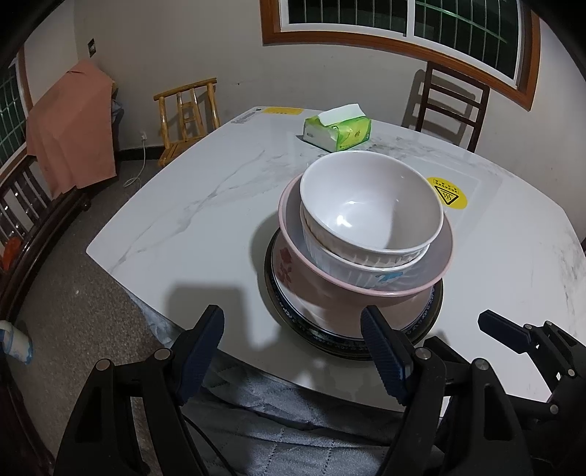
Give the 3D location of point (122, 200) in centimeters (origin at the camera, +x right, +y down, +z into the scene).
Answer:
(-131.2, -37.3, 135.2)

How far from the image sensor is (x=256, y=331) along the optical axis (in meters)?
0.214

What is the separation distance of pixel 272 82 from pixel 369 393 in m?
1.373

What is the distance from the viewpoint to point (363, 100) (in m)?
0.950

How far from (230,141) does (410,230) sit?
1.564ft

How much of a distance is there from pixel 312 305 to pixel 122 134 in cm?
254.8

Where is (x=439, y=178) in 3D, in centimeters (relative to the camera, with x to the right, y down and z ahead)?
(30.6, -14.5, 37.9)

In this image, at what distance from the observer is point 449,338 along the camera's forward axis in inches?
7.52

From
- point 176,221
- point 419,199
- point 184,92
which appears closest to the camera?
point 419,199

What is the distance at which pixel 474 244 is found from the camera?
27.0 cm

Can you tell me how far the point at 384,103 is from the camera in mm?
922

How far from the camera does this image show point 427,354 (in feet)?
0.222

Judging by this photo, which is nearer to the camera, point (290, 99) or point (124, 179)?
point (290, 99)

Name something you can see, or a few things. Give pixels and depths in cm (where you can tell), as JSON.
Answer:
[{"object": "white marble table", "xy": [205, 205], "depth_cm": 34.1}, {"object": "round yellow warning sticker", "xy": [447, 192], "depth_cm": 35.0}, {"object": "light wooden chair", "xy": [187, 114], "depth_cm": 114.9}, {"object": "pink cloth", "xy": [70, 128]}, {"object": "green tissue pack", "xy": [337, 128], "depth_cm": 39.8}, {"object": "dark chair", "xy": [450, 113], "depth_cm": 72.9}]

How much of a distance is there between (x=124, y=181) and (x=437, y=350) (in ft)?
7.375

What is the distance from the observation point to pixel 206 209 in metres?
0.334

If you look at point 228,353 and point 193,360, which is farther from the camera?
point 228,353

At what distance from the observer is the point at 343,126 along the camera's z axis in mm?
400
